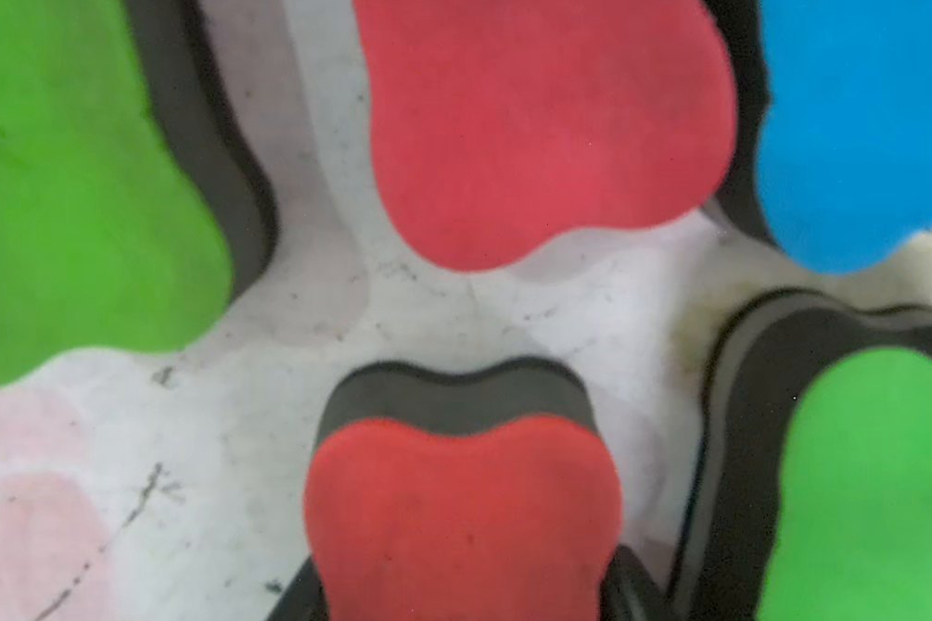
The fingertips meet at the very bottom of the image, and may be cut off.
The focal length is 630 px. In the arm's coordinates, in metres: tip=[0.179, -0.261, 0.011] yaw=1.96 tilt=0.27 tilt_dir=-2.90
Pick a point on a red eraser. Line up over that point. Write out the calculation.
Red eraser: pixel (460, 535)
Spot straight below the gripper: (470, 584)
Gap right in the picture ≈ -0.002 m
Gap up in the picture ≈ 0.021 m
Picture right, in the arm's axes = (cos(yaw), sin(yaw)) = (cos(1.96), sin(1.96)) = (-0.379, 0.925)
Picture up, in the arm's axes = (-sin(yaw), cos(yaw)) = (-0.925, -0.379)
Move = gap right × picture right + gap up × picture up = -0.002 × (-0.379, 0.925) + 0.021 × (-0.925, -0.379) = (-0.019, -0.010) m
Target = tip + move = (0.179, -0.261) + (-0.019, -0.010) = (0.160, -0.271) m
Length of the move = √((-0.019)² + (-0.010)²) = 0.021 m
Lined up already (within 0.02 m)? 0.021 ≥ 0.02, so no
